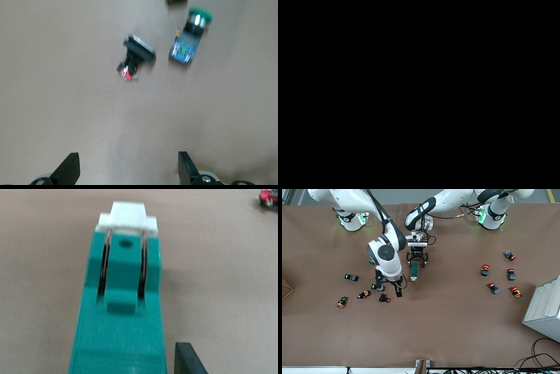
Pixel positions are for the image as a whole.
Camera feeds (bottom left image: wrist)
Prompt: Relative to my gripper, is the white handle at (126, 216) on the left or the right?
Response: Confirmed: right.

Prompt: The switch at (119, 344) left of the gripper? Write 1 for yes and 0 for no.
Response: 0

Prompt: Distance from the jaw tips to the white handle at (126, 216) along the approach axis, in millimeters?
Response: It's 42mm.

